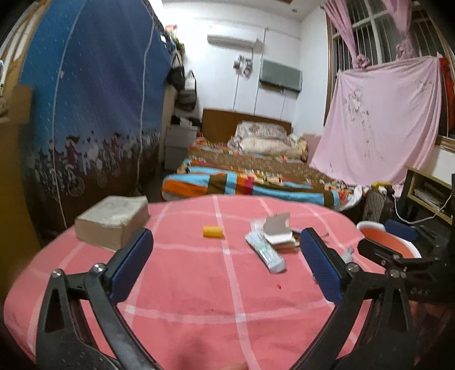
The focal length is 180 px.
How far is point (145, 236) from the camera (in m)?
0.099
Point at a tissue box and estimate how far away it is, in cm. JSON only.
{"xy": [111, 222], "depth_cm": 19.2}
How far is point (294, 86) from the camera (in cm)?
234.9
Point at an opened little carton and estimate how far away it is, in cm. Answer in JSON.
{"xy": [277, 230], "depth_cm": 24.5}
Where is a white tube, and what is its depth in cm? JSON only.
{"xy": [264, 252], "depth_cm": 20.5}
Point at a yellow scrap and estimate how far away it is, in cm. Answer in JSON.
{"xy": [212, 232], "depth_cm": 24.2}
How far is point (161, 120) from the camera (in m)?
1.666
